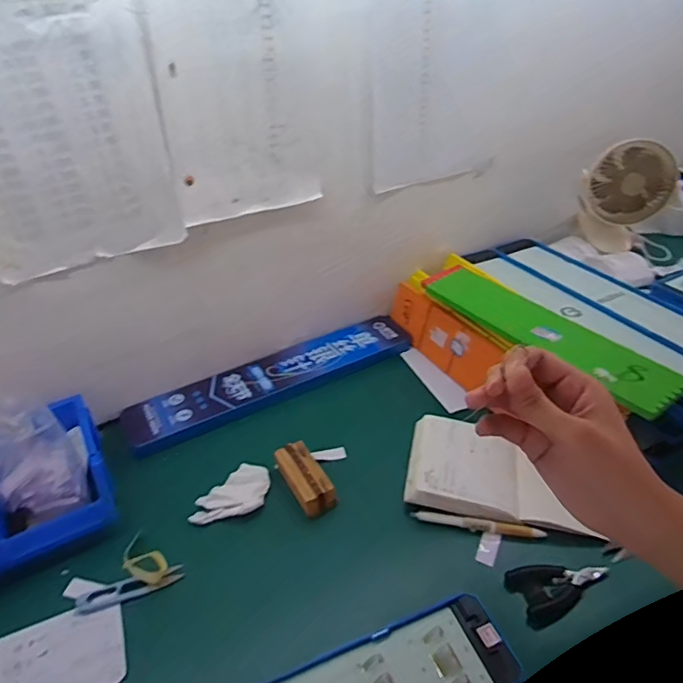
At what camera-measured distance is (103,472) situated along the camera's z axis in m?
0.586

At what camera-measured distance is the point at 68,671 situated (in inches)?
19.03

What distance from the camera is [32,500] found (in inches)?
23.33

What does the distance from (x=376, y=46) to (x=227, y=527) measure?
2.081 ft

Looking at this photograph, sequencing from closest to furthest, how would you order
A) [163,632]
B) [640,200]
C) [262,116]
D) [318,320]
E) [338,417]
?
[163,632]
[262,116]
[338,417]
[318,320]
[640,200]

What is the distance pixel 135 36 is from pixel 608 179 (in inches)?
32.56

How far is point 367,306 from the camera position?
888 mm

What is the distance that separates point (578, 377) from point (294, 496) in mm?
400

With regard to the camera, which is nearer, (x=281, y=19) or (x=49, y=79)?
(x=49, y=79)

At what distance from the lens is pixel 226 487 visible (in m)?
0.624

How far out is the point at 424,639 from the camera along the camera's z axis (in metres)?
0.487

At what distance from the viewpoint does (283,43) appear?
2.049ft

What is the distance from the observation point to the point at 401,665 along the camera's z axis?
18.47 inches

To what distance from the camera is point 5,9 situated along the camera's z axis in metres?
0.475

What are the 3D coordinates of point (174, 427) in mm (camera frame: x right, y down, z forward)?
(-225, 116, 706)

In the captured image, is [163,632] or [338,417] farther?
[338,417]

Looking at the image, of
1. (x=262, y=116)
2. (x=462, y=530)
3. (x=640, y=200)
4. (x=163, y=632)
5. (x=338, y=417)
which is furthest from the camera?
(x=640, y=200)

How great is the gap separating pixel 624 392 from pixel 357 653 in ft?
1.283

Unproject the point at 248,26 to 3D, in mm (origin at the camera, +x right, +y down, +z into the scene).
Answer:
(-105, -356, 594)

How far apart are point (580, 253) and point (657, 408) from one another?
19.69 inches

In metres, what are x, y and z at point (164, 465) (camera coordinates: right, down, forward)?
(-0.224, 0.157, 0.664)

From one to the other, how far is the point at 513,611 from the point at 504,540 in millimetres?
71

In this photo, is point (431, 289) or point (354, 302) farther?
point (354, 302)
